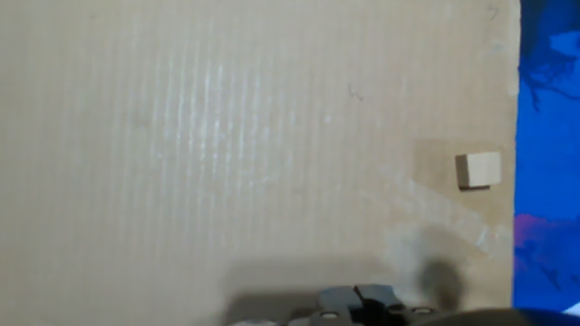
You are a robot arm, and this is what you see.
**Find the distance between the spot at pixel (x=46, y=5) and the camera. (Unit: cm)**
36.1 cm, roughly.

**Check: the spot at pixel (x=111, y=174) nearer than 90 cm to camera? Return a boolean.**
true

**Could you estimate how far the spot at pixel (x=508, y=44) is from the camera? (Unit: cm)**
Around 38.9 cm.

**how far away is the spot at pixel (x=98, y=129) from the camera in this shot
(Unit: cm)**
35.9 cm or so.

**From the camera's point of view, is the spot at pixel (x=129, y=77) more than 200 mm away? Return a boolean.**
true

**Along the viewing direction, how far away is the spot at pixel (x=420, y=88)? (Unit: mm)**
The spot at pixel (x=420, y=88) sits about 381 mm away.

